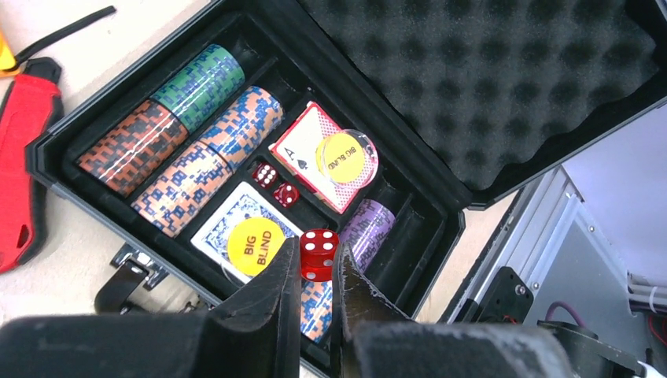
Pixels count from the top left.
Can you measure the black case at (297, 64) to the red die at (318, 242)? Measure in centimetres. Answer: 22.0cm.
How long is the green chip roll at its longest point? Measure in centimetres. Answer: 6.7cm.
